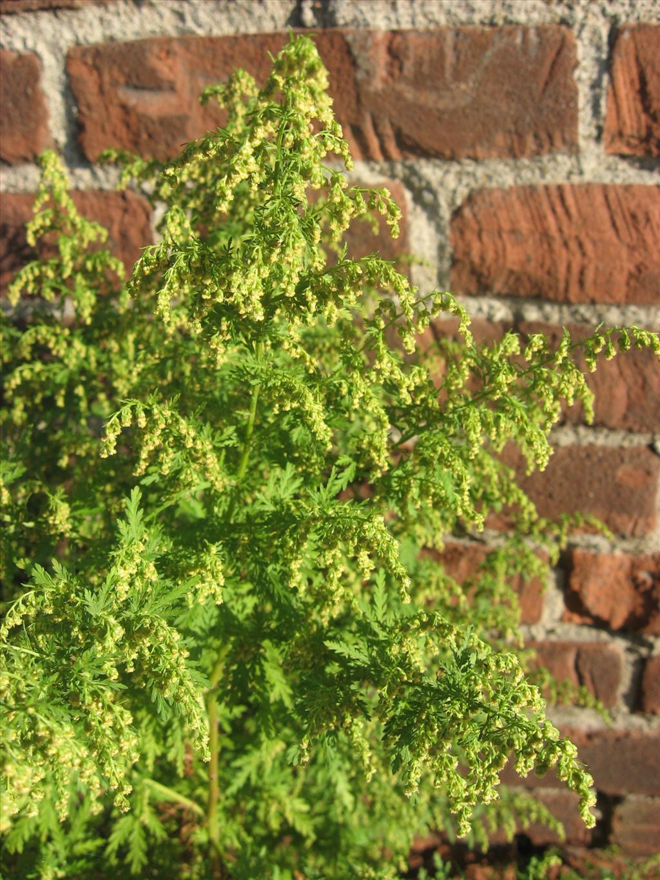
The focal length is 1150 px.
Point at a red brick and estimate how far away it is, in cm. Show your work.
Pixel: (363, 89)
Endpoints: (71, 86), (575, 93)
Size in pixels = √((575 - 71)² + (93 - 86)²) = 504 px
Real size ≈ 22.5 cm
Depth = focal length · real size / size in pixels = 1150 · 22.5 / 504 = 51.3 cm
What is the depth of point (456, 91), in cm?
50.9
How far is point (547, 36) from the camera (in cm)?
49.7
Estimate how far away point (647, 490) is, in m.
0.55
